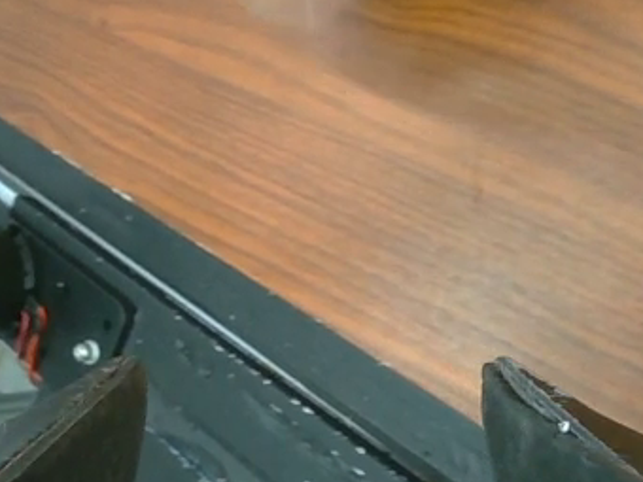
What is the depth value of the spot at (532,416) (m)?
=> It's about 0.114 m away.
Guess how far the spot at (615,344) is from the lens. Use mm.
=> The spot at (615,344) sits about 269 mm away.
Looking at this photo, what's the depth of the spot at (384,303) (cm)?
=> 32.2 cm or so.
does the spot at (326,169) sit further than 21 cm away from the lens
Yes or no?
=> Yes
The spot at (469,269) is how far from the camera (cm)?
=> Approximately 30.2 cm.
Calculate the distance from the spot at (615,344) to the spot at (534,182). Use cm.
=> Around 6.9 cm.
